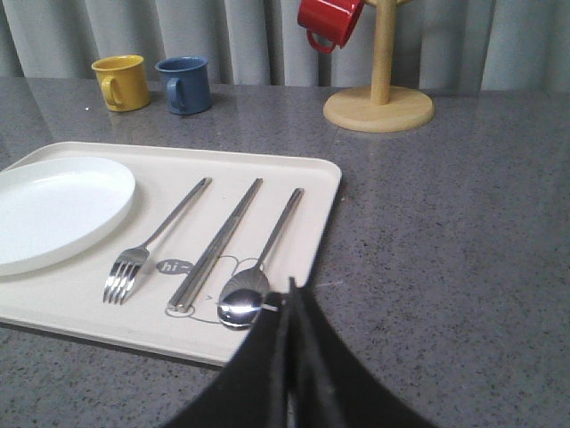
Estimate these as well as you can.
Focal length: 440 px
Q1. Is the spot at x=532, y=146 or the spot at x=134, y=286 the nearer one? Tell me briefly.
A1. Should be the spot at x=134, y=286.

